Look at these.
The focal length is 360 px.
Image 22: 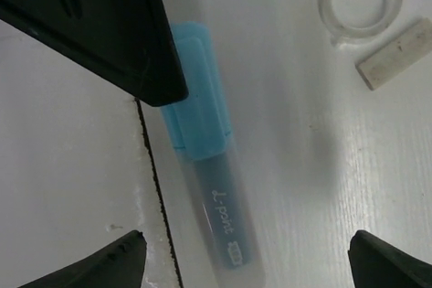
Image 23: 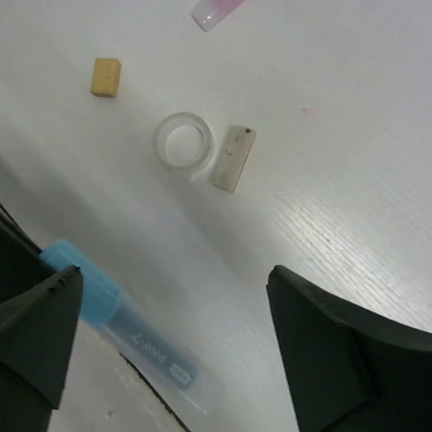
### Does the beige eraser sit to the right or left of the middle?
left

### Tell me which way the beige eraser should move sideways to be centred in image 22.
left

